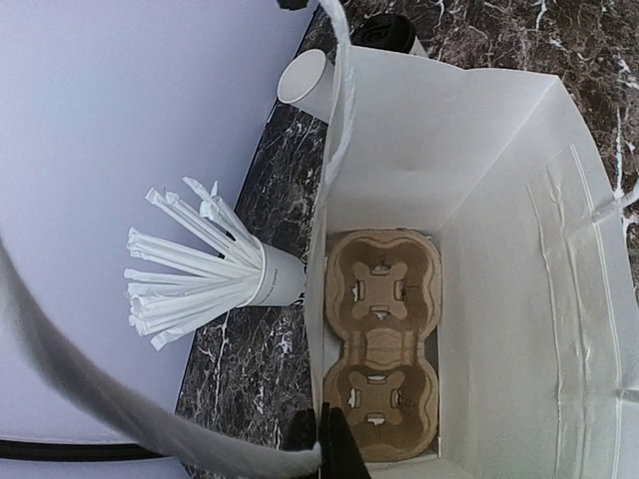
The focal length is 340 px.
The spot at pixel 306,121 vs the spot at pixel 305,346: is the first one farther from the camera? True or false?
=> True
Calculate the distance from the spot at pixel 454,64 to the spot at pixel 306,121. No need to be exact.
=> 27cm or so.
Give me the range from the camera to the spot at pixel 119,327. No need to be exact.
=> It's about 57cm away.
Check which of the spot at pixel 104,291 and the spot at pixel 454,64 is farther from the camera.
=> It would be the spot at pixel 104,291.
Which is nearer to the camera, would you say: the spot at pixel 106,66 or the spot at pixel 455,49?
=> The closer one is the spot at pixel 455,49.
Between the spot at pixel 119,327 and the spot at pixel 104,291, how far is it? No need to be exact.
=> Roughly 8cm in a straight line.
